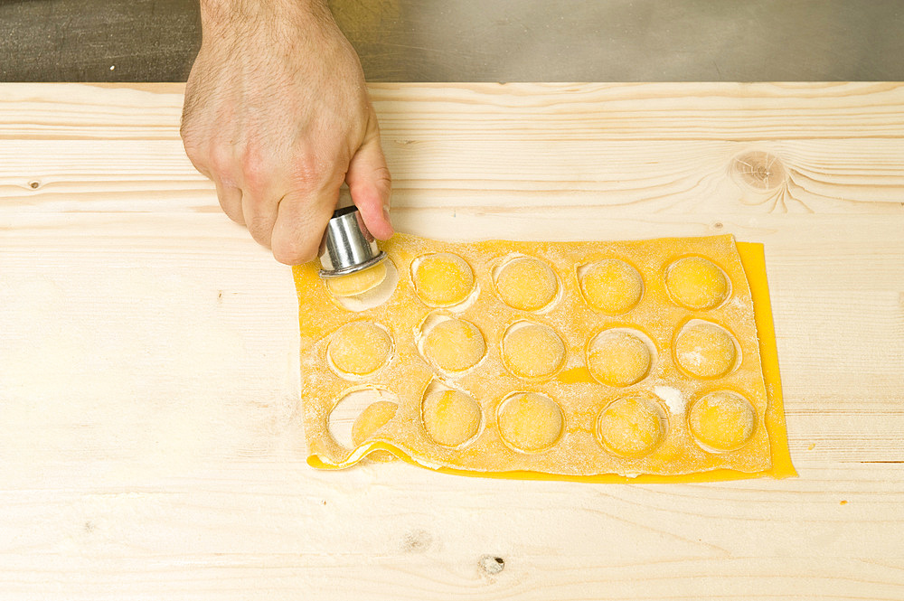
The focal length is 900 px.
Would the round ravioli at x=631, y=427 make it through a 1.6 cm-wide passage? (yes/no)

No.

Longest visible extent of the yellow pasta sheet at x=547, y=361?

The estimated length of the yellow pasta sheet at x=547, y=361 is 28.5 cm.

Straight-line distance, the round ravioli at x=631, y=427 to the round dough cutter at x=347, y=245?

The 3D distance between the round ravioli at x=631, y=427 and the round dough cutter at x=347, y=245 comes to 19.4 cm.

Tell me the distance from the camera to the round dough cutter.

The estimated depth of the round dough cutter from the camera is 51.8 cm.

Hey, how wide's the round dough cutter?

A gripper closing on the round dough cutter needs an opening of about 3.8 cm.

